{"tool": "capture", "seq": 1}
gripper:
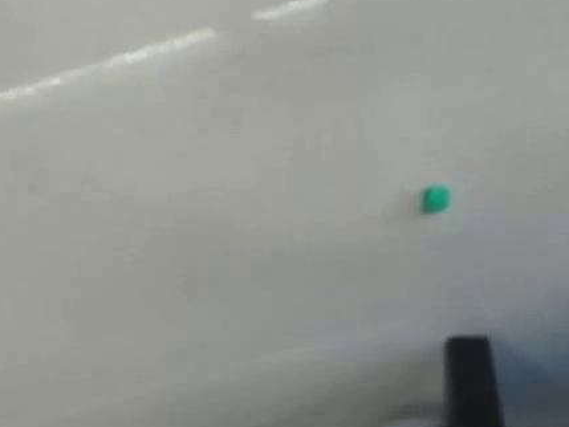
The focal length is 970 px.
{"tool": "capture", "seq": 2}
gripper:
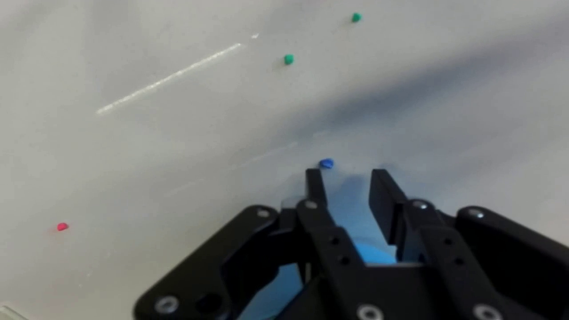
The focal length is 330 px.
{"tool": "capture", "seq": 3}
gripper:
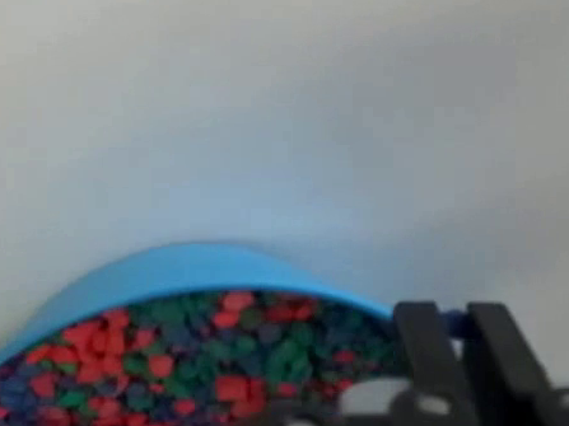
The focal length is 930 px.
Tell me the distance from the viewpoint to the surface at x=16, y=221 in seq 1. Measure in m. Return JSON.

{"estimate_m": 0.167}

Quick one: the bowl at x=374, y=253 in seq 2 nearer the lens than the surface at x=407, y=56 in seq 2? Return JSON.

{"estimate": false}

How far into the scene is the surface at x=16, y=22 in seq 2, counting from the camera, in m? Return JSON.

{"estimate_m": 0.144}

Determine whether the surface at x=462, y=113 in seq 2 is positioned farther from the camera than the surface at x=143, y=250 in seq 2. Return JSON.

{"estimate": false}

